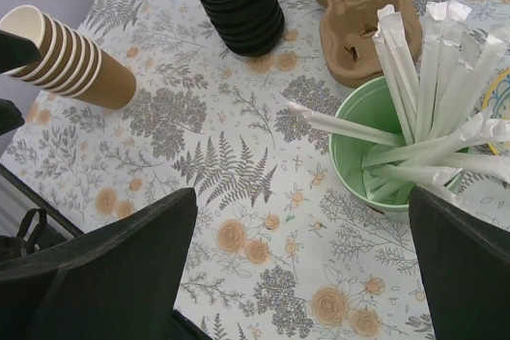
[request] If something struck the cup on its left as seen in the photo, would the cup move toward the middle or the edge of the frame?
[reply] the edge
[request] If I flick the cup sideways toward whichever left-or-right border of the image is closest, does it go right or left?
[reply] right
